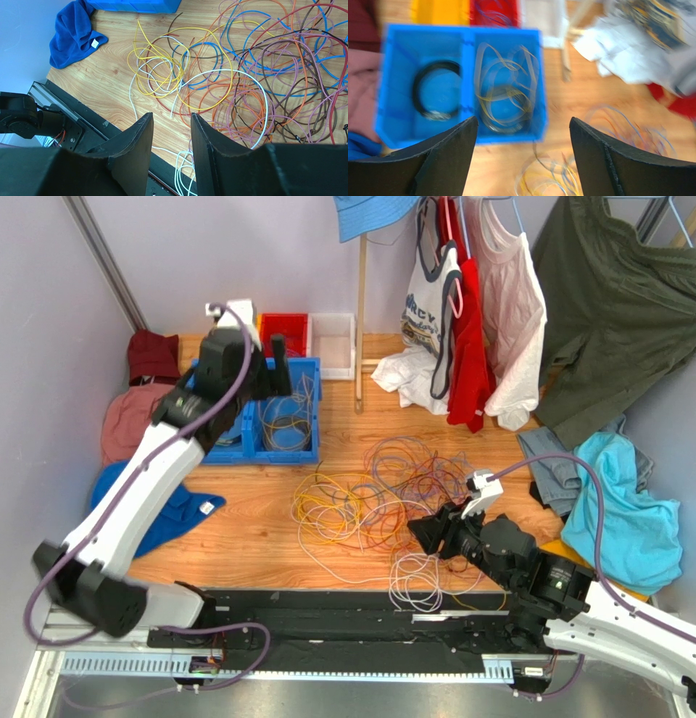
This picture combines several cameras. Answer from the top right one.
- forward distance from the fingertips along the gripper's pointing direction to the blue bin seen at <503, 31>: 26.5 cm
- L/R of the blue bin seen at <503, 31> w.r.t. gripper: Left
